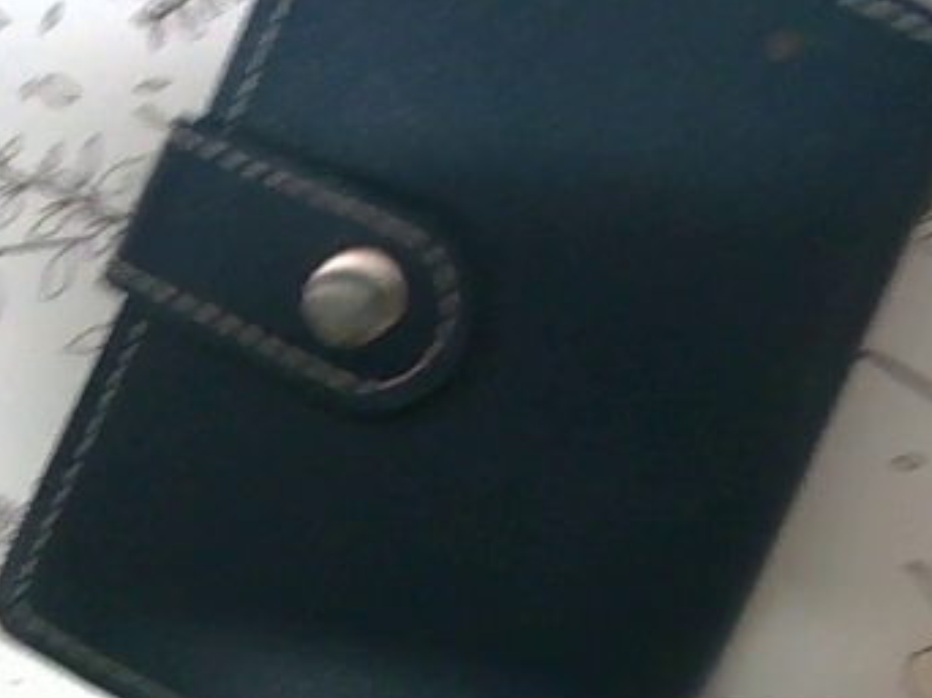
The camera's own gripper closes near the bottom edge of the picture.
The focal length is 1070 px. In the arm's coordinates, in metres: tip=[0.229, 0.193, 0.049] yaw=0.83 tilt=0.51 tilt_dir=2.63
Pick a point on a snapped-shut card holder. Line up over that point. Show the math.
Snapped-shut card holder: at (505, 265)
Where the gripper would land: (497, 628)
Offset right in the image ≈ 0.002 m
Offset up in the image ≈ 0.038 m
Image right, in the arm's axes = (cos(yaw), sin(yaw)) = (cos(0.83), sin(0.83)) = (0.675, 0.738)
Image up, in the arm's axes = (-sin(yaw), cos(yaw)) = (-0.738, 0.675)
Move = offset right × image right + offset up × image up = 0.002 × (0.675, 0.738) + 0.038 × (-0.738, 0.675) = (-0.027, 0.027) m
Goal = tip + move = (0.229, 0.193) + (-0.027, 0.027) = (0.202, 0.220) m
Distance to move = √((-0.027)² + 0.027²) = 0.038 m
Lined up to begin with (within 0.02 m)? 0.038 ≥ 0.02, so no
